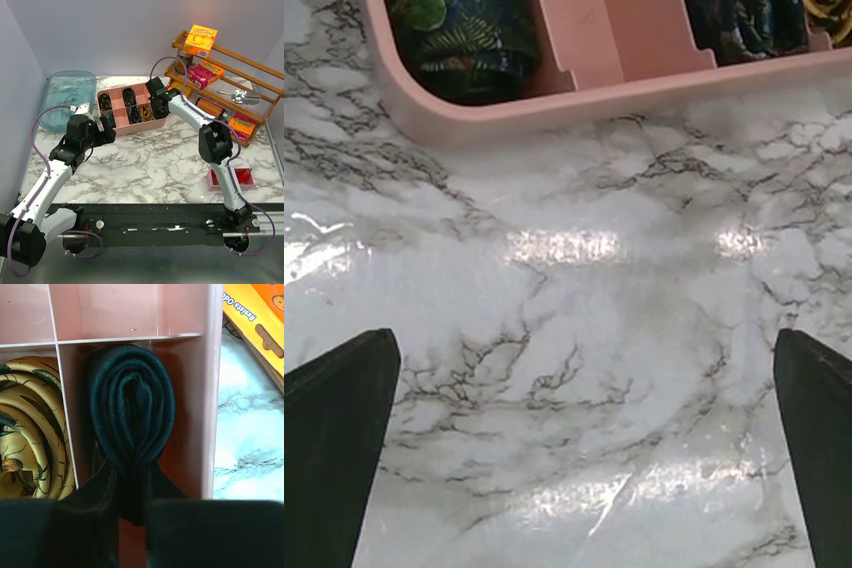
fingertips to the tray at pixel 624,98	121mm
